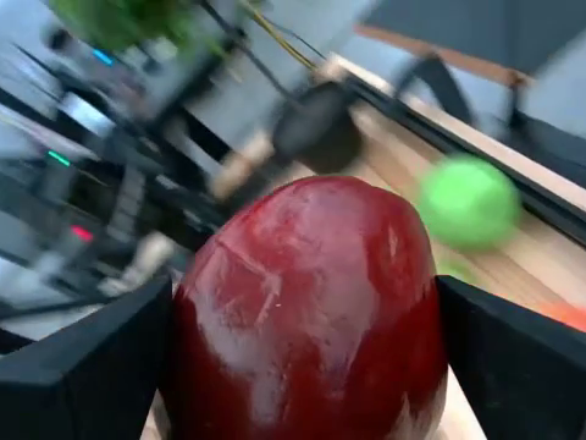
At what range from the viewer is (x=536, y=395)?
0.074 m

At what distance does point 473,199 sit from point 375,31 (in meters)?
2.348

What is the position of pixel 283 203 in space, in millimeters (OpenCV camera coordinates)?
(-2, -4, 95)

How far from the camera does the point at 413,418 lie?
83mm

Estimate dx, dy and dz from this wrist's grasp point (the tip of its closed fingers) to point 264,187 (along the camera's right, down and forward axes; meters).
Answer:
(-0.053, -0.072, 0.542)

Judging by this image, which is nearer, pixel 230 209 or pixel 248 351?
pixel 248 351

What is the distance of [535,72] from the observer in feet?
4.919

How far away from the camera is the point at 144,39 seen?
0.356 m

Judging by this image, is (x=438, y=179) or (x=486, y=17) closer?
(x=438, y=179)

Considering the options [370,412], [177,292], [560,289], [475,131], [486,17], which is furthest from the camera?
[486,17]

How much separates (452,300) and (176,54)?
104.0 centimetres

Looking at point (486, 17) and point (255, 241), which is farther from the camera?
point (486, 17)

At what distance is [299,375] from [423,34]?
231.0cm

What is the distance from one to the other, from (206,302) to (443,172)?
0.324 meters

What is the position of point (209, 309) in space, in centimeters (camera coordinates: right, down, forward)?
(-1.8, 1.9, 8.4)

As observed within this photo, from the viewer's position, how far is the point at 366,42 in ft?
7.725

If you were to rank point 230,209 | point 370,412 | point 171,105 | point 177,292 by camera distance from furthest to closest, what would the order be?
1. point 171,105
2. point 230,209
3. point 177,292
4. point 370,412

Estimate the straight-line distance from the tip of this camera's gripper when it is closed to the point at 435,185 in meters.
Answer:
0.286

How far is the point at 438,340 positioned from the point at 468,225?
277 mm

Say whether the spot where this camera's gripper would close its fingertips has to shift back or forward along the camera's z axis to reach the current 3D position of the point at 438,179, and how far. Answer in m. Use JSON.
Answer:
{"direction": "forward", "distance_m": 0.253}

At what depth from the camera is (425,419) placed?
0.284 ft

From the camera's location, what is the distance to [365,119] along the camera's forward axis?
0.594m

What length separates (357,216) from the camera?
0.299 feet

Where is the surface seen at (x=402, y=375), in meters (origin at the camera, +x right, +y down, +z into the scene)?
(0.022, 0.032, 0.081)

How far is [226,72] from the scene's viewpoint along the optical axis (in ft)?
2.878

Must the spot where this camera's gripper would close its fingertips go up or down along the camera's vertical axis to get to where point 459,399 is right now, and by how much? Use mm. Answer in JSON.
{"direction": "down", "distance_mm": 125}

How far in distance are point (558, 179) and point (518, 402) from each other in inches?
13.64
